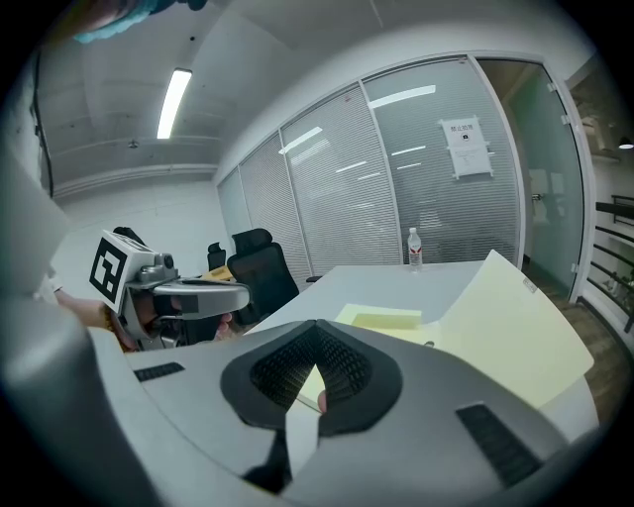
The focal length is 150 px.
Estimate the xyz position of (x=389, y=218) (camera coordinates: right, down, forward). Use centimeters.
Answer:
(61.7, -27.6, 122.4)

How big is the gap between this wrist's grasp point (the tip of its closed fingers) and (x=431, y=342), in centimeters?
40.4

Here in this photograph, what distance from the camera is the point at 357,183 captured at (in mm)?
1293

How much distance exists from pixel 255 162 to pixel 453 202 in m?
2.427

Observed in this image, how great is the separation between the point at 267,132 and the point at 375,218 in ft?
5.974

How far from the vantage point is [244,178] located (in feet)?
7.083

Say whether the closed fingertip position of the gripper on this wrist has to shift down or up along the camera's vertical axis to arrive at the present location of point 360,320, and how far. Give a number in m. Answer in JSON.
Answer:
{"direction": "down", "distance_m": 0.167}

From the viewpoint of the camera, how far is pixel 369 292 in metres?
0.629

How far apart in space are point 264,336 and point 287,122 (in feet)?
6.928

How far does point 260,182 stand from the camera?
1976mm

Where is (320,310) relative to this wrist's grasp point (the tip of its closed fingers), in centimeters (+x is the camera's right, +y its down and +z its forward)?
(1.2, 19.3, 47.4)

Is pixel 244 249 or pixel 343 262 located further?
pixel 343 262

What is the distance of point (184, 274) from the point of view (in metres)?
2.279

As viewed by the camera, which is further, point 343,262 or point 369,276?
point 343,262

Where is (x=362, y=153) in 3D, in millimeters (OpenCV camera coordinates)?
(384, -864, 1184)

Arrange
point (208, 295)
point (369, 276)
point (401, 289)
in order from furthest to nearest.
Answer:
point (369, 276) → point (401, 289) → point (208, 295)

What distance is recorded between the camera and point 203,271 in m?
2.560

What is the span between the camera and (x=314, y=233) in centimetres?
170.6

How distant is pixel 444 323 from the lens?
339 mm

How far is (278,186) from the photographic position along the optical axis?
1.805 meters

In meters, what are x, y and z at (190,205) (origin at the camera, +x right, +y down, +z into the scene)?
(-2.627, -0.908, 2.434)

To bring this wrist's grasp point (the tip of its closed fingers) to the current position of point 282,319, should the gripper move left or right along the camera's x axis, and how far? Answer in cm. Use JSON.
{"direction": "left", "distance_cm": 14.0}

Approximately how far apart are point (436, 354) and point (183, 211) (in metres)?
3.676

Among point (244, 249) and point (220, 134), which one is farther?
point (220, 134)

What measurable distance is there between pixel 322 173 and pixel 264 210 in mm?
1070

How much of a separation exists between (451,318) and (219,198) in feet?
12.434

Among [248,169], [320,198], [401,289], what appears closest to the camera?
[401,289]
